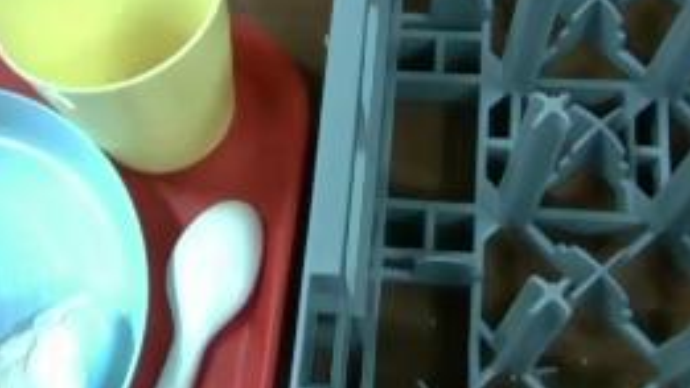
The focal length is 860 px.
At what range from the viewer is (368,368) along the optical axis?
291 millimetres

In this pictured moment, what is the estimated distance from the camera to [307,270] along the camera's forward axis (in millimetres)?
216

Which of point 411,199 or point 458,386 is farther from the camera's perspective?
point 411,199

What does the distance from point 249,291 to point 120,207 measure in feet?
0.194

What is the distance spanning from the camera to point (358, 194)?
9.94 inches

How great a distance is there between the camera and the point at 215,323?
0.302m

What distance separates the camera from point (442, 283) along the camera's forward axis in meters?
0.304

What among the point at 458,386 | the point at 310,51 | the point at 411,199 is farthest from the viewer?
the point at 310,51

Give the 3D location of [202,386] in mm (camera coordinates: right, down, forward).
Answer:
(-51, 69, 301)

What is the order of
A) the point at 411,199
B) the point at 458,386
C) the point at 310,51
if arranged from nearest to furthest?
the point at 458,386, the point at 411,199, the point at 310,51

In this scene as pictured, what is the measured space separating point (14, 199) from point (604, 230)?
223mm

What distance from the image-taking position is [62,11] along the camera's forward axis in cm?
29.1

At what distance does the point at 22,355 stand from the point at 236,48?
14.4 centimetres

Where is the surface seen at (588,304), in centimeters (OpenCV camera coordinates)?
(8.3, 3.8, 30.0)

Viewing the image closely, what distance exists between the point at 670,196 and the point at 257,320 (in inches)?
5.70

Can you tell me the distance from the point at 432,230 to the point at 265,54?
0.099 metres

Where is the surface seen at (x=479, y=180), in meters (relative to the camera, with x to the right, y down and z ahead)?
(0.048, -0.004, 0.312)

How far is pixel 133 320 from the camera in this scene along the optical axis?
303 millimetres

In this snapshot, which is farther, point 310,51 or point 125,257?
point 310,51

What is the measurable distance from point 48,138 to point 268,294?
0.109 meters

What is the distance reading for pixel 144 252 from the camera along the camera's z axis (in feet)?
0.997

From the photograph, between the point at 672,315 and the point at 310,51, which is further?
the point at 310,51

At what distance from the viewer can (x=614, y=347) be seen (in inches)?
12.00
